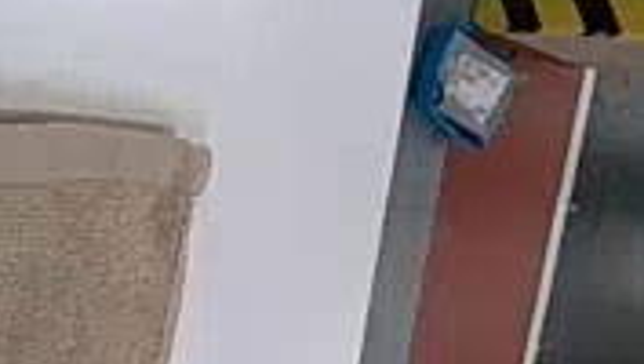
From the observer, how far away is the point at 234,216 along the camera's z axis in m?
0.302

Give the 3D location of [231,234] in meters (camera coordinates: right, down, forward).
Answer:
(-0.036, 0.020, 0.302)

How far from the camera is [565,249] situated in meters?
2.974

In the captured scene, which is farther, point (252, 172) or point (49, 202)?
point (252, 172)

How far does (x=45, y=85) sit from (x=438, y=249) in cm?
209.6

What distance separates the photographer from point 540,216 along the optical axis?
276.9 centimetres

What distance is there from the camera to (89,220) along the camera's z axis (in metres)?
0.243

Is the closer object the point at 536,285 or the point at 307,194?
the point at 307,194

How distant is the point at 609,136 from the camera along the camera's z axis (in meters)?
3.089

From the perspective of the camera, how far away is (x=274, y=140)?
12.26 inches

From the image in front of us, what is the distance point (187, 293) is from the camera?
0.951ft

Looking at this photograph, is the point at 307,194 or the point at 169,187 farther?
the point at 307,194

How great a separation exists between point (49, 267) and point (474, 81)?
68.89 inches

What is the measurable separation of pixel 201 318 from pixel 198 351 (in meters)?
0.014

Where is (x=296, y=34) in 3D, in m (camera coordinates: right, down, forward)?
(-0.011, -0.057, 0.310)

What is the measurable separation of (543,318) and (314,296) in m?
2.745

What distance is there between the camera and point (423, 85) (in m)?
1.892

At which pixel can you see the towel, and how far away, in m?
(27, 263), 0.229 m
